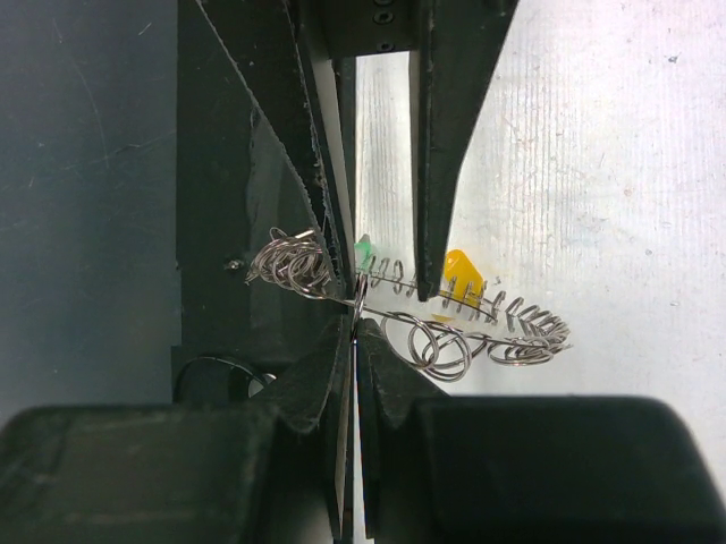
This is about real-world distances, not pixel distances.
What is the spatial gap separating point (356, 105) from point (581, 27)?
0.17 m

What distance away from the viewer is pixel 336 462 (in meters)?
0.09

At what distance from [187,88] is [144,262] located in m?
0.15

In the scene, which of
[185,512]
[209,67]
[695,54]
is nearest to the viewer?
[185,512]

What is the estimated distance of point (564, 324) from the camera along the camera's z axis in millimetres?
311

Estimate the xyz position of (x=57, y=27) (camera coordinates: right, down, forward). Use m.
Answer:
(-0.283, -0.227, 0.413)

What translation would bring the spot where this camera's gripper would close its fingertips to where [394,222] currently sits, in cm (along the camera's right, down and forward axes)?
(2.8, -5.5, 19.2)

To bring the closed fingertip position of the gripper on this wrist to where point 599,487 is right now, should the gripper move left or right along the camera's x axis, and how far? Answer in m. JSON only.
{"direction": "right", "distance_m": 0.019}

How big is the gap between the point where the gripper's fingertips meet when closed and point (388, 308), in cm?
19.8

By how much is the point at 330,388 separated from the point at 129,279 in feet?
1.20

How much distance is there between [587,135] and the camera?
310mm

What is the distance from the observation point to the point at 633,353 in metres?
0.30

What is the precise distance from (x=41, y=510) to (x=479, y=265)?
0.32m

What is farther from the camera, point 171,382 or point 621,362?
point 171,382

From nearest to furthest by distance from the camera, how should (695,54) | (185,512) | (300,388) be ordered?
(185,512)
(300,388)
(695,54)

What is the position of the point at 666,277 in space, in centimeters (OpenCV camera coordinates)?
(20.6, 0.5, 29.8)

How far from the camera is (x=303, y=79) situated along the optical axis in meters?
0.09

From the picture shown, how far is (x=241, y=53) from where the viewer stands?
8.9cm

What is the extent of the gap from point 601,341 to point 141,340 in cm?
37.0

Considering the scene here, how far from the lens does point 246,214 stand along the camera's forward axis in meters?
0.37

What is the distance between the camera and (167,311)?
38.5cm

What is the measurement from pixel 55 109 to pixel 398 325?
0.38m

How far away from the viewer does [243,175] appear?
0.37m

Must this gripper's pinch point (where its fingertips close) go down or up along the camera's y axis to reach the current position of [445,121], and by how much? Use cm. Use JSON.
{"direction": "up", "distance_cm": 5.1}

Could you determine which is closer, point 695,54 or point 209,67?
point 695,54

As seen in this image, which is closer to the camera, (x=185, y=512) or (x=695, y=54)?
(x=185, y=512)

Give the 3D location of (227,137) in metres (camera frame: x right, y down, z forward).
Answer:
(-0.111, -0.111, 0.372)
